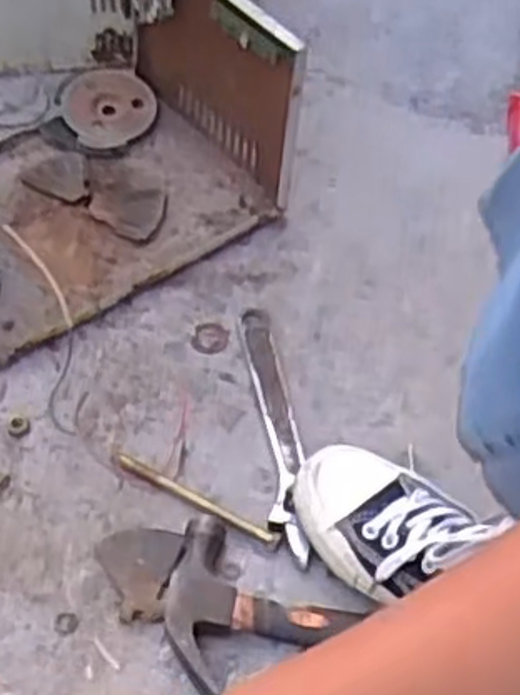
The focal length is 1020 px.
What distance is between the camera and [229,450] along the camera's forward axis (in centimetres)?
76.5

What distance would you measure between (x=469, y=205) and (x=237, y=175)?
0.211 meters

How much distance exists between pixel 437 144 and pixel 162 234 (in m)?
0.296

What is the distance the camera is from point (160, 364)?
32.35 inches

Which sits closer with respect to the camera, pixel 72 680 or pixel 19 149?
pixel 72 680

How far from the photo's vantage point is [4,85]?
1.015 meters

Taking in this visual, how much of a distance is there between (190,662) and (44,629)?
0.355 feet

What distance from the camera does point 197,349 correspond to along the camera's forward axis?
0.834 meters

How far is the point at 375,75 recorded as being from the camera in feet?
3.426

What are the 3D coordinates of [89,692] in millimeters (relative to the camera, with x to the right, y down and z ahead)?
(-112, 225, 642)

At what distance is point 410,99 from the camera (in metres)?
1.038

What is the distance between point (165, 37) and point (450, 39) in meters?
0.281

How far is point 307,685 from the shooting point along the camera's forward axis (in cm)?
31.2

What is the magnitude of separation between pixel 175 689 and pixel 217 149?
0.512 metres

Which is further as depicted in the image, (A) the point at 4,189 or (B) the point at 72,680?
(A) the point at 4,189

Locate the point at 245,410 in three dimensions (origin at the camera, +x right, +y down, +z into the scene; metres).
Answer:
(-0.011, 0.051, 0.794)

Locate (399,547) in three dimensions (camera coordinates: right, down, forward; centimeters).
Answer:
(8.8, 12.7, 63.9)

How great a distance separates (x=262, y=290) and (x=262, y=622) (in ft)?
1.030

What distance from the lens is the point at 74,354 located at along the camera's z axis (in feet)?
2.697

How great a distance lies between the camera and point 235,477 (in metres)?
0.748
